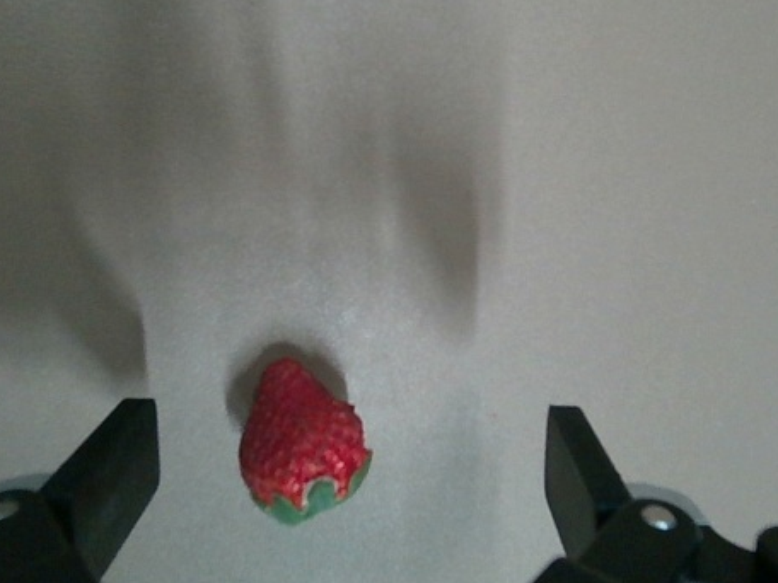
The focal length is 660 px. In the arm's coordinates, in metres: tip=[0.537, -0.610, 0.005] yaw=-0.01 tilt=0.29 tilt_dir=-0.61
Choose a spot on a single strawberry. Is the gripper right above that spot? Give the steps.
Single strawberry: at (301, 447)
Spot straight below the gripper: (352, 444)
Gap right in the image ~ -0.014 m
Gap up in the image ~ 0.007 m
Image right, in the arm's axes = (cos(yaw), sin(yaw)) = (cos(-0.01), sin(-0.01)) = (1.000, -0.010)
Image up, in the arm's axes = (-sin(yaw), cos(yaw)) = (0.010, 1.000)
Move = gap right * image right + gap up * image up = -0.014 * (1.000, -0.010) + 0.007 * (0.010, 1.000) = (-0.014, 0.007) m
New position = tip + move = (0.537, -0.610) + (-0.014, 0.007) = (0.523, -0.603) m
Length of the move = sqrt((-0.014)**2 + 0.007**2) = 0.016 m
Lined up (within 0.02 m)? 0.016 < 0.02, so yes
